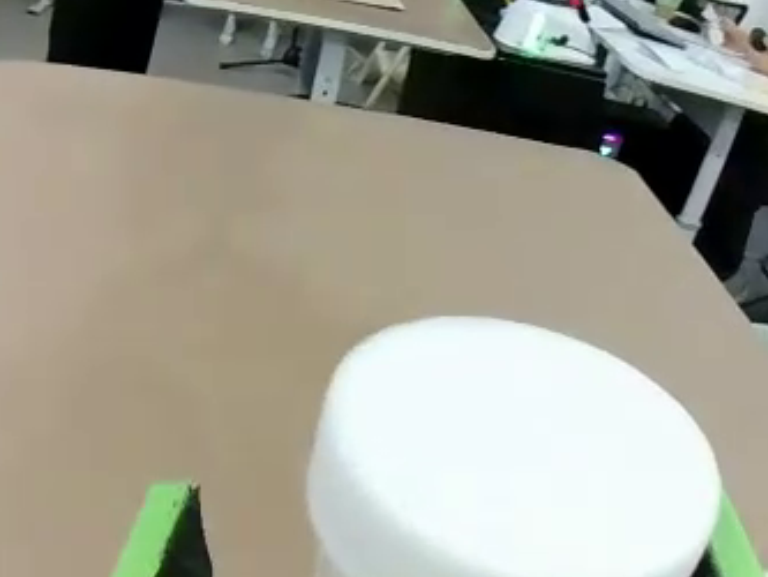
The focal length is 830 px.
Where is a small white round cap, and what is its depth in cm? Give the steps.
Location: (515, 492)
Opposite edges: (318, 429), (699, 556)
Size in pixels = sqrt((699 - 318)^2 + (556 - 429)^2) = 402 px
Actual size ≈ 4.5 cm
Depth = focal length * actual size / size in pixels = 830 * 4.5 / 402 = 9.3 cm
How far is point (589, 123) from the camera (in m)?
1.718
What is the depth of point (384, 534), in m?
0.081
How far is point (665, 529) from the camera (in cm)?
8.7
